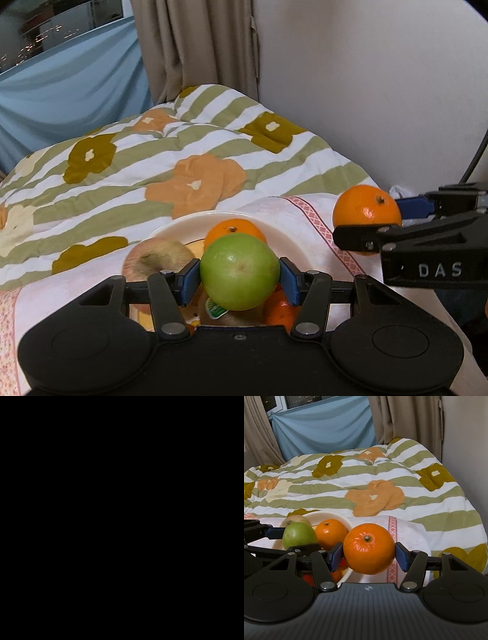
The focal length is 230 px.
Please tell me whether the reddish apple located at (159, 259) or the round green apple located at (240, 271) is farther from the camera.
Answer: The reddish apple
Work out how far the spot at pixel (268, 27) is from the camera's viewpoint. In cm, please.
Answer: Roughly 88.0 cm
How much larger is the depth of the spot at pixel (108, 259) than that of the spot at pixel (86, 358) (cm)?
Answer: Roughly 22.2 cm
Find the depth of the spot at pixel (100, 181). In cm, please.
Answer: Roughly 63.3 cm
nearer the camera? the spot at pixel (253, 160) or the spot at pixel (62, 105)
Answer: The spot at pixel (253, 160)
